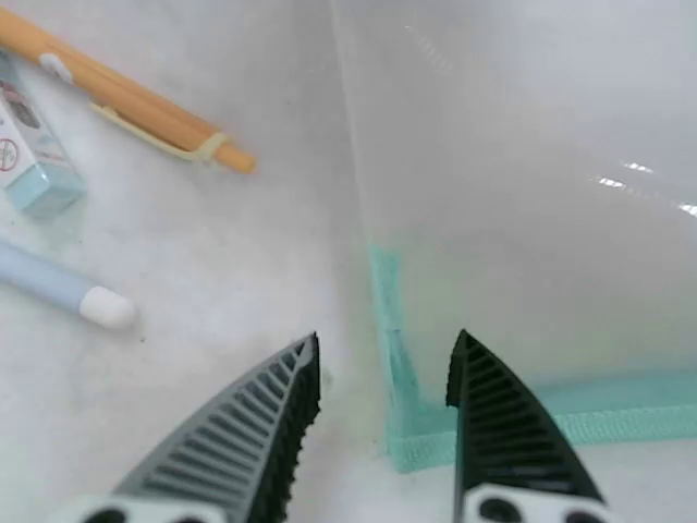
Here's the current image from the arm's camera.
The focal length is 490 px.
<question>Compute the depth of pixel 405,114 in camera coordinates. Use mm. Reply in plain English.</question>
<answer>Approximately 154 millimetres.</answer>
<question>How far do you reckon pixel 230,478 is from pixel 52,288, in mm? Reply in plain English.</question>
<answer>They're about 119 millimetres apart.</answer>
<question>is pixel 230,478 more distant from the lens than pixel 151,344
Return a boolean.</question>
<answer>False</answer>
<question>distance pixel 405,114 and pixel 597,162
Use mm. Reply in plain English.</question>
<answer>Around 59 millimetres.</answer>
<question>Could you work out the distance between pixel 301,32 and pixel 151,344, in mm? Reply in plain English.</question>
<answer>Best guess: 115 millimetres.</answer>
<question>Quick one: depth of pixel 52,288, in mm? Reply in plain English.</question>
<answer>Approximately 168 millimetres.</answer>
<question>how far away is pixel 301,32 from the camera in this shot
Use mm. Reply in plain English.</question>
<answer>155 millimetres or so.</answer>
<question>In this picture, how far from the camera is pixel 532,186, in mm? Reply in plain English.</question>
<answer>The camera is 152 millimetres from pixel 532,186.</answer>
